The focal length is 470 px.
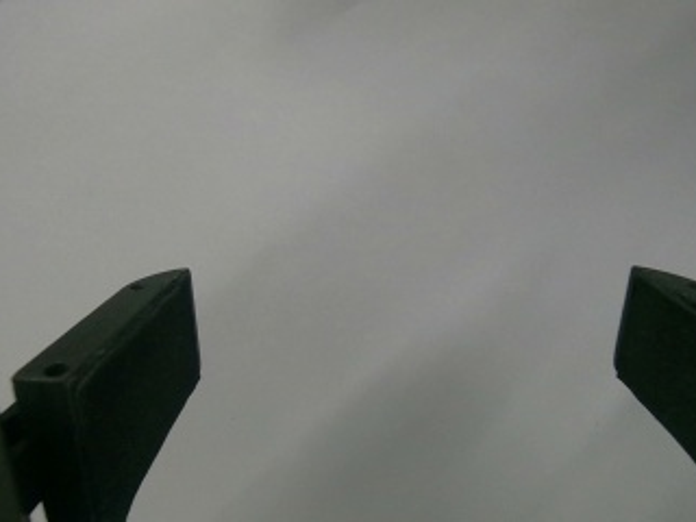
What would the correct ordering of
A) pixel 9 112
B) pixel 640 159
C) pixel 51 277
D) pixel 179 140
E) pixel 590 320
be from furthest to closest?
pixel 9 112 > pixel 179 140 > pixel 51 277 > pixel 640 159 > pixel 590 320

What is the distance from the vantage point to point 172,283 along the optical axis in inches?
3.48

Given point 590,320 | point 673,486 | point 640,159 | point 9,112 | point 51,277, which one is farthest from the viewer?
point 9,112

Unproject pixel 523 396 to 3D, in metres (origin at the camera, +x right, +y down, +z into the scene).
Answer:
(0.050, 0.038, 0.132)

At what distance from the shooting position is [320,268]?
169 mm

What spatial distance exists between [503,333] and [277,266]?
0.08m

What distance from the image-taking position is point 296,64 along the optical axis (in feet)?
0.76

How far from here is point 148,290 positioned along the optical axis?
8.6cm

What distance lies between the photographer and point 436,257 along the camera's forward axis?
0.527ft

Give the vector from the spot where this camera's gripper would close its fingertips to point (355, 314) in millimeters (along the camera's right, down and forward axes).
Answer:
(-9, 11, 45)

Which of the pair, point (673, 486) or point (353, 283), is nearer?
point (673, 486)

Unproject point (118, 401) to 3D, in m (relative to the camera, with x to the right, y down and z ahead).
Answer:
(-0.034, 0.021, 0.070)

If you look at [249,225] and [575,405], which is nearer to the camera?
[575,405]

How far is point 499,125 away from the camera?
182 mm

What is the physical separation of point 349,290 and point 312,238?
0.090ft

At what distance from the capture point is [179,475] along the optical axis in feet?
0.47

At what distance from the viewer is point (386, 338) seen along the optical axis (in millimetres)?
150

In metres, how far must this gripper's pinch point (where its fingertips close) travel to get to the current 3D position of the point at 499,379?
0.05

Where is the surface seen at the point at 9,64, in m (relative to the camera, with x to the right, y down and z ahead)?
(-0.214, -0.125, 0.298)

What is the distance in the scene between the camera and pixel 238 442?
14.5cm

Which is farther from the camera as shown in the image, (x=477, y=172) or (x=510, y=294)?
(x=477, y=172)

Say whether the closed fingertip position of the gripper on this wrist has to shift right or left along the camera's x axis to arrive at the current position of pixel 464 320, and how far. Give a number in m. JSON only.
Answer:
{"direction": "right", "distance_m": 0.024}

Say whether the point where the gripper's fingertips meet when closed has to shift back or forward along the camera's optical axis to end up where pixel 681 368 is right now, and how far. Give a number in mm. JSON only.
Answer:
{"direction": "back", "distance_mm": 37}

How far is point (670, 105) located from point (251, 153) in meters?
0.17

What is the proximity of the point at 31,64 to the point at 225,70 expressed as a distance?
145 millimetres

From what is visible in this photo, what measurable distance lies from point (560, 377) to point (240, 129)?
0.17m

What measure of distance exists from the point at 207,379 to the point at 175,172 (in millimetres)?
101
